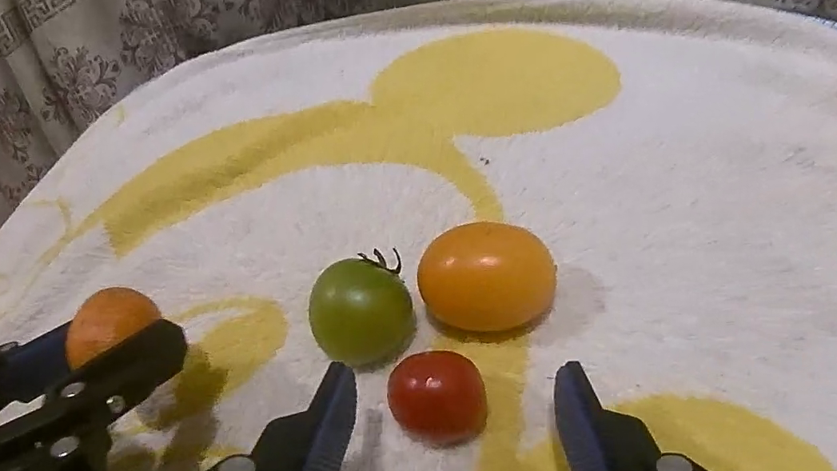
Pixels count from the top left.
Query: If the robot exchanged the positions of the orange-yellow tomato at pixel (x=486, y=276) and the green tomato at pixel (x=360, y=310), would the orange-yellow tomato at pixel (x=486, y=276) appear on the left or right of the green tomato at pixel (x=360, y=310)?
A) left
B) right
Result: A
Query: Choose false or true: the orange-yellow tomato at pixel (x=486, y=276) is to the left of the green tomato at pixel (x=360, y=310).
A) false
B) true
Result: A
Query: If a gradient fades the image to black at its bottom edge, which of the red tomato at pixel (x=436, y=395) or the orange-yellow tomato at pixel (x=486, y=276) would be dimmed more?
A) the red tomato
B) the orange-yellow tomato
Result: A
